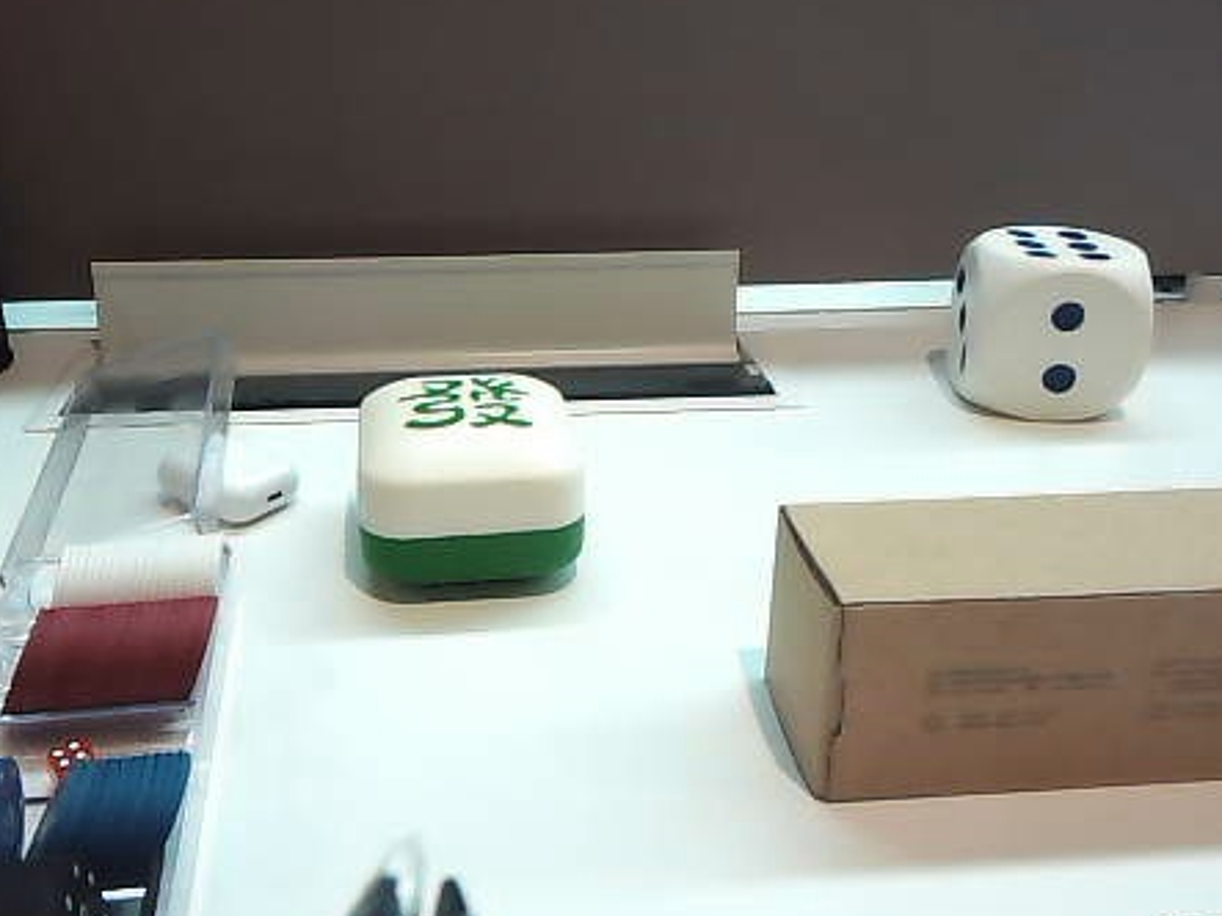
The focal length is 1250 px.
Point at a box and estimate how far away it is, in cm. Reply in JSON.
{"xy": [1176, 633], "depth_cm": 35.7}
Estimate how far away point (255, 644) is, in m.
0.444
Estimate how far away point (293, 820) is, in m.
0.361
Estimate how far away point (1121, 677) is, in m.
0.361
